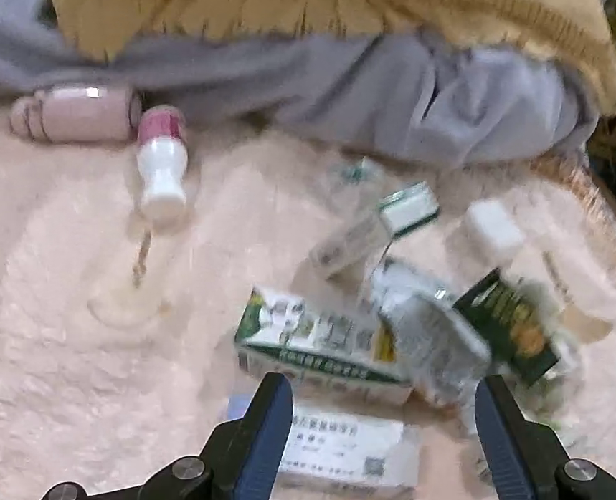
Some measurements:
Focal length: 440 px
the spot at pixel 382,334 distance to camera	288 mm
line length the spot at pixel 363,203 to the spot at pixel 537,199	193 mm
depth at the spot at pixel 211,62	407 mm
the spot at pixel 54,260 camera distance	332 mm
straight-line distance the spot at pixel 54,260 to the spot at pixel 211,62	235 mm
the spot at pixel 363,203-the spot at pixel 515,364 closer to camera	The spot at pixel 515,364
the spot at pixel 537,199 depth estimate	430 mm
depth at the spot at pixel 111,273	336 mm
